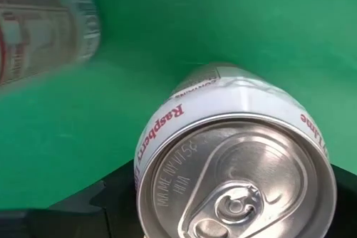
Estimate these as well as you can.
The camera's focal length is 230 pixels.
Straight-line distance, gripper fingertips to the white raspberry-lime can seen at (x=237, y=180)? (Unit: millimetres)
Estimated at 39 mm.

